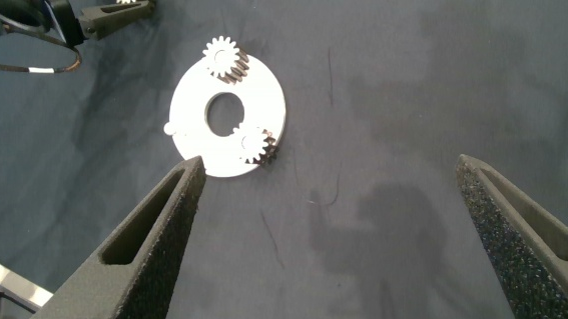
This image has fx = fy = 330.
[INFO] the gear at (225, 56) width (mm): 47
